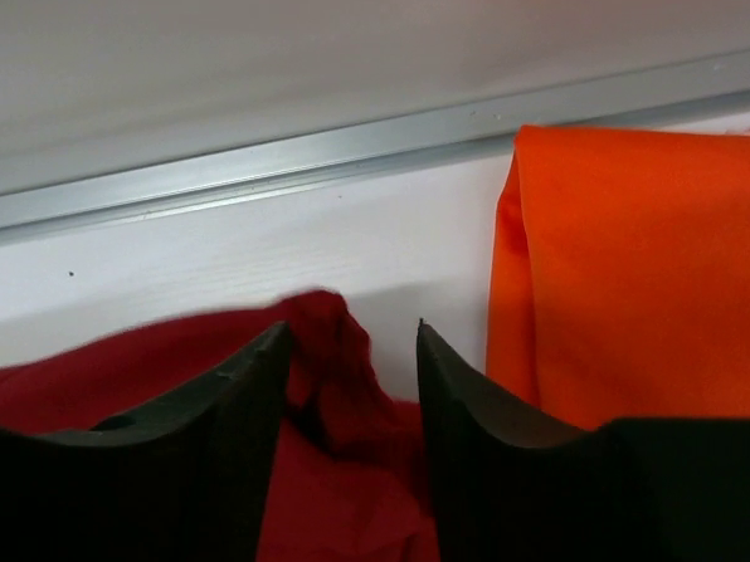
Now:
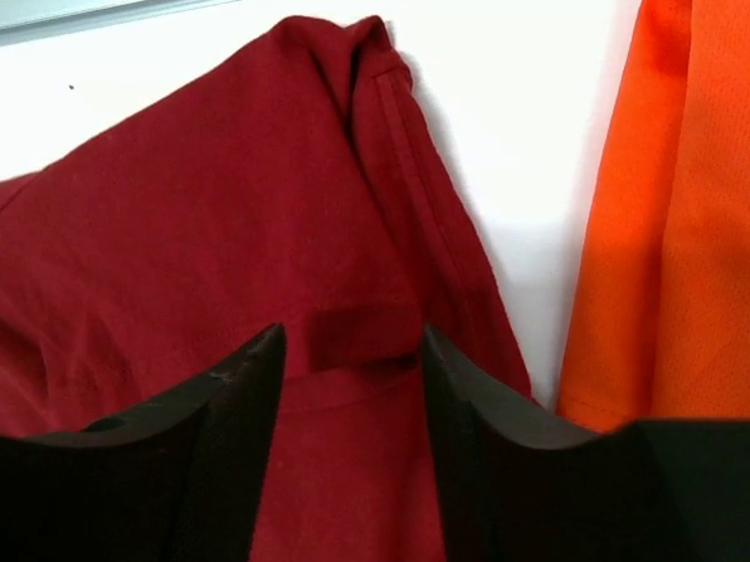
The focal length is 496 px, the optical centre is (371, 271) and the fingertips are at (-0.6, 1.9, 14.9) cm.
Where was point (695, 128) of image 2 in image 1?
[538, 292]
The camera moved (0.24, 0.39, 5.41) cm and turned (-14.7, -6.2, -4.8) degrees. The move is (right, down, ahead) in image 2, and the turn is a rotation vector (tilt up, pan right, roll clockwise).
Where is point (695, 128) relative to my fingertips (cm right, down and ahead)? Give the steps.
Same point in image 1: (538, 292)
Lens distortion: small
Without the rotation = (538, 292) rotated by (14.7, 6.2, 4.8) degrees = (607, 179)
Parallax in x = 607 - 695 = -88 px
Pixels from centre = 607 - 371 = 236 px
Depth = (focal length * move right - pixels from centre * move ahead) / parallax = (496 * 0.24 - 236 * 5.41) / (-88) = (119.04 - 1276.76) / (-88) = -1157.72 / (-88) = 13.2 cm
Right of the camera: about 8.8 cm
Down from the camera: about -3.9 cm
From the fingertips = (right, down, depth) - fingertips = (8.8, -3.9, 13.2) - (-0.6, 1.9, 14.9) = (9.4, -5.8, -1.7) cm
Would the fingertips close on that exact spot? no
